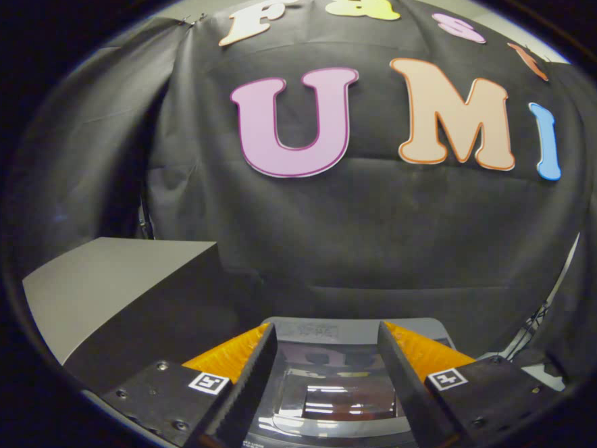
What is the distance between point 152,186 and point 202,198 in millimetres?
207

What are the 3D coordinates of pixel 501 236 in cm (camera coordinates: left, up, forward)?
(-44.5, -2.1, 33.7)

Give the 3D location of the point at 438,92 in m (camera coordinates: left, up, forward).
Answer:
(-0.250, 0.303, 0.287)

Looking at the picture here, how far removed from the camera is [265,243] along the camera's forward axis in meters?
0.494

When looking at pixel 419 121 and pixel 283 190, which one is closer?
pixel 419 121

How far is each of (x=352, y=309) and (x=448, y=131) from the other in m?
0.501

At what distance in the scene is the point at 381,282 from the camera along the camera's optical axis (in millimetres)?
447

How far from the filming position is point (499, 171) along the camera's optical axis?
0.305 metres

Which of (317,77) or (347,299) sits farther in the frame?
(347,299)

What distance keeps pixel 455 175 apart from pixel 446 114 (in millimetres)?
144

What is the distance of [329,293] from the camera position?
0.491m

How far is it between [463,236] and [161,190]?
2.514 ft

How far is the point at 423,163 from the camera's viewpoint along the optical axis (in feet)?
1.167

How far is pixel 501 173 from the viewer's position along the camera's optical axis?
0.304 m

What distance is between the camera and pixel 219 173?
1.580 ft

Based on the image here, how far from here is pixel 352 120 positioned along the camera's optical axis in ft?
1.206

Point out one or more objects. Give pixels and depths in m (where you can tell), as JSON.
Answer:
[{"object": "washing machine", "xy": [306, 331]}, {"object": "black cloth wall", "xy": [367, 243], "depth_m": 0.435}]

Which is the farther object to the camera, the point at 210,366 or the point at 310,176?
the point at 310,176
